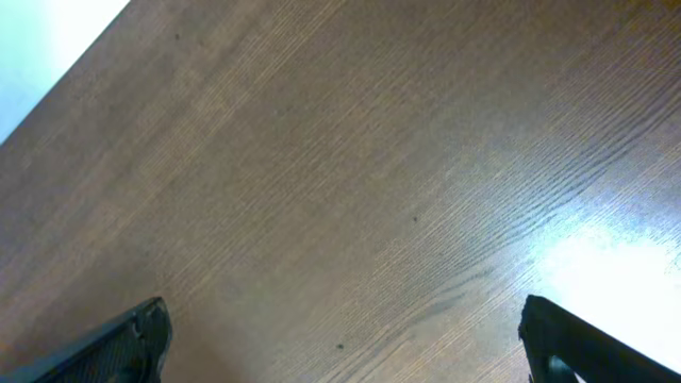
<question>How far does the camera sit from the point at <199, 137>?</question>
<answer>13.0 inches</answer>
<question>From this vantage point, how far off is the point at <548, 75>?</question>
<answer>11.9 inches</answer>
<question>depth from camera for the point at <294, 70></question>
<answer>12.6 inches</answer>
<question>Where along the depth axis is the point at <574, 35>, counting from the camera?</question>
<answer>11.8 inches</answer>
